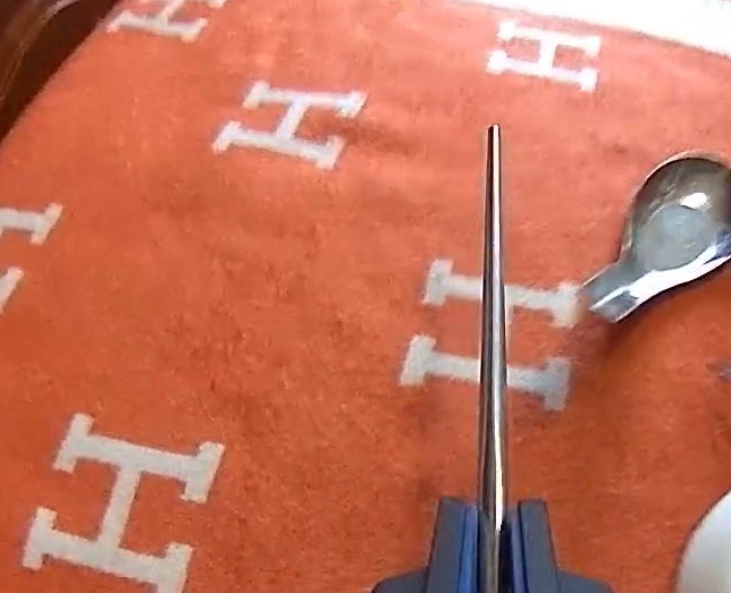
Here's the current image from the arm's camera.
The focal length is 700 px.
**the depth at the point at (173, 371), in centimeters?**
19.1

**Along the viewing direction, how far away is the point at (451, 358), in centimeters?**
19.3

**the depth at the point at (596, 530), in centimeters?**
16.3

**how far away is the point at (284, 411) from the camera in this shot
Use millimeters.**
184

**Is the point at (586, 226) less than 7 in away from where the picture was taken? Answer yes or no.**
No.

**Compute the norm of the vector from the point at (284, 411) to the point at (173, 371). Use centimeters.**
3.5

